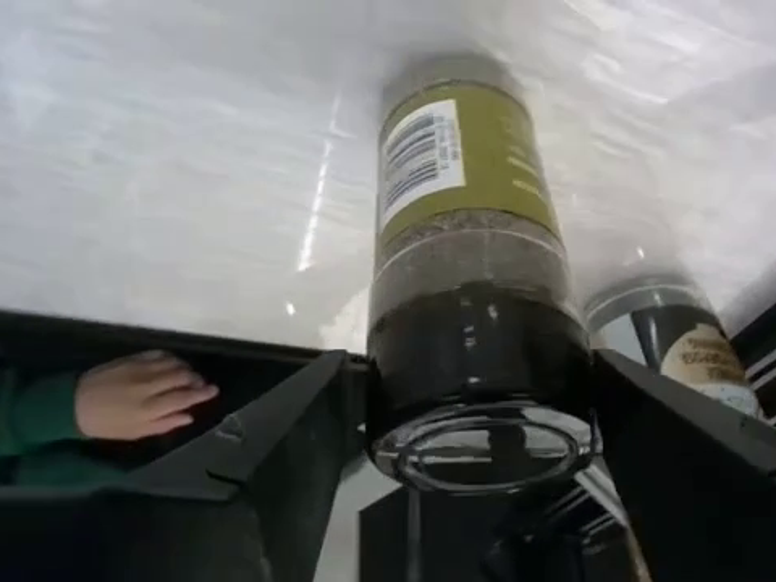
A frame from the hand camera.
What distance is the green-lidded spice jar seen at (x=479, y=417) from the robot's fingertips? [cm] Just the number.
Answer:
2.1
